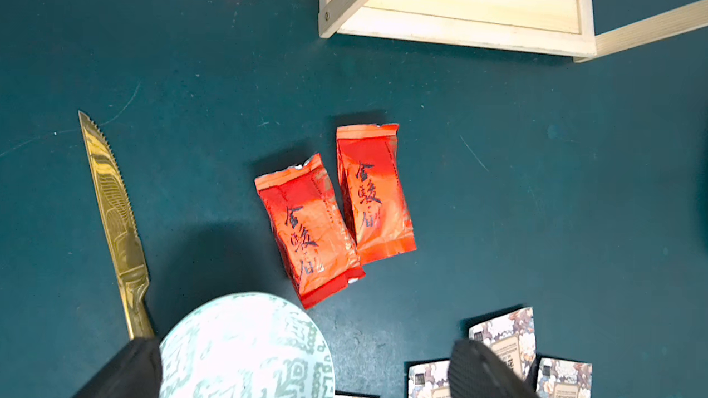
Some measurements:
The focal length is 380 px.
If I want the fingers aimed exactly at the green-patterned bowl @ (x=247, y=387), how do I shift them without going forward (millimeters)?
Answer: left 42 mm / down 173 mm
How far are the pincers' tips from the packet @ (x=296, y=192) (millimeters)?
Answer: 183 mm
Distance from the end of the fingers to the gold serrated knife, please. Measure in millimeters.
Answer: 208 mm
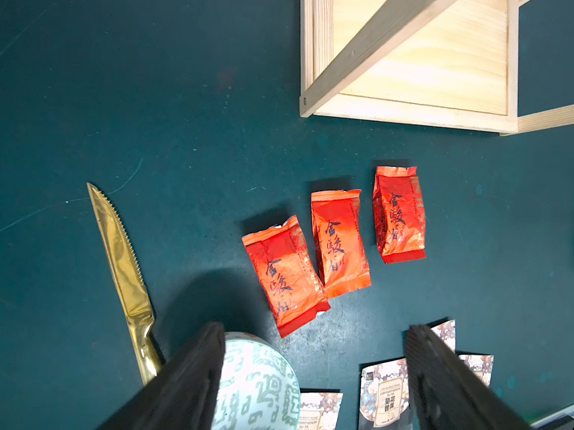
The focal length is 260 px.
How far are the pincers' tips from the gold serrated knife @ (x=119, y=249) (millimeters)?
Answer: 199 mm
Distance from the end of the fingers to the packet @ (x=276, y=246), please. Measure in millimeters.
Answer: 147 mm
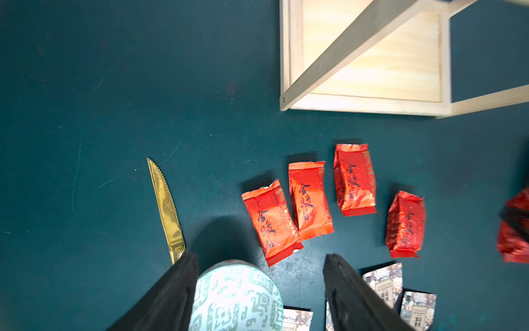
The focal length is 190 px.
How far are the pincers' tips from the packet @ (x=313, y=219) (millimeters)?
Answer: 183 mm
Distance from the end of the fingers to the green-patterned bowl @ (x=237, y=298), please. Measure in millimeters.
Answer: 197 mm
